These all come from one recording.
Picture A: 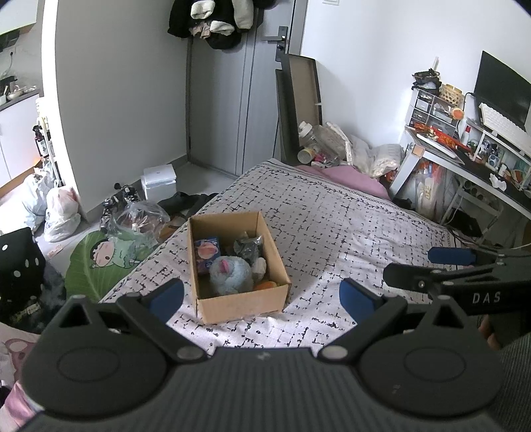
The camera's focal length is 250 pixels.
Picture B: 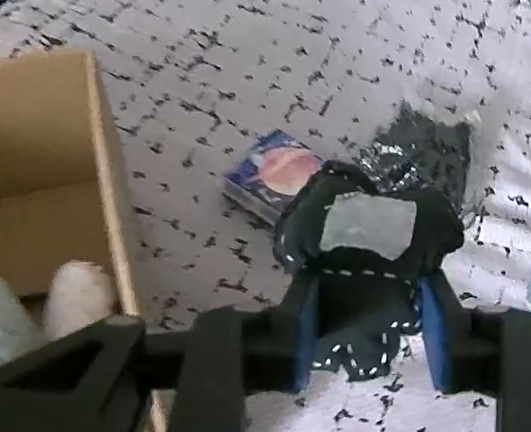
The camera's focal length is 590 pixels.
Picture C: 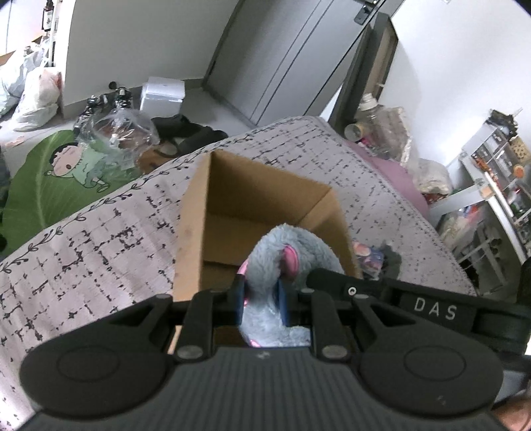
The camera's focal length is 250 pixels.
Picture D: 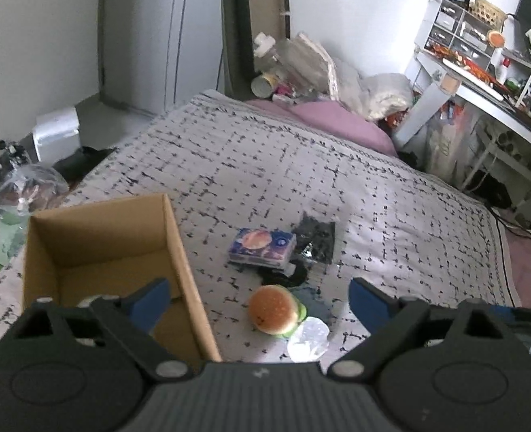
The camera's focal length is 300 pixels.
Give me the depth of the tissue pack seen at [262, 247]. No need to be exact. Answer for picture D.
about 355 mm
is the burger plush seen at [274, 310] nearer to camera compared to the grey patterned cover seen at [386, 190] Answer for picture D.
yep
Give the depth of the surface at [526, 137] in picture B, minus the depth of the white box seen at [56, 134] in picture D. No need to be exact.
-580 mm
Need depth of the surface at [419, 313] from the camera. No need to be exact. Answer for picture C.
about 83 mm
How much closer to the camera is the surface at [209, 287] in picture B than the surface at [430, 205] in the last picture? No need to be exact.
217 mm
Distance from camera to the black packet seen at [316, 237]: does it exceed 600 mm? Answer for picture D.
nope
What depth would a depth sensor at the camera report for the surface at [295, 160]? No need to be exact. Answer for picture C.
about 459 mm
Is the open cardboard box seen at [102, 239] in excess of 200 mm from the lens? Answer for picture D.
yep
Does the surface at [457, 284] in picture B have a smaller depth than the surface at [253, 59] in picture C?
yep
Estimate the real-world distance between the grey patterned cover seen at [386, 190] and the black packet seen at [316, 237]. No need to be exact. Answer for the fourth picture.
about 217 mm
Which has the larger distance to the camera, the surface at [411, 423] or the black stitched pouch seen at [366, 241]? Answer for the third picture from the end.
the surface at [411, 423]
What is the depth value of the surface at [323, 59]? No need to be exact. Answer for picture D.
about 674 mm
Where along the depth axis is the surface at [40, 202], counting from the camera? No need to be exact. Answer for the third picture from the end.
about 317 mm
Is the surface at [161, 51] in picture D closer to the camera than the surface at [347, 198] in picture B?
nope
